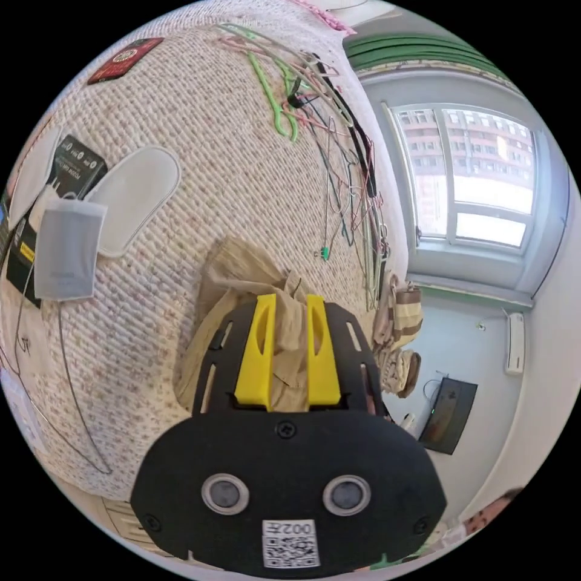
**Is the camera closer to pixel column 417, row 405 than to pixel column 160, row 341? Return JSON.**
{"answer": false}

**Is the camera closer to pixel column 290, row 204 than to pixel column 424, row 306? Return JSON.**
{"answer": true}

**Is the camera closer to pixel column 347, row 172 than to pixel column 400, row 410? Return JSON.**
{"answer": true}

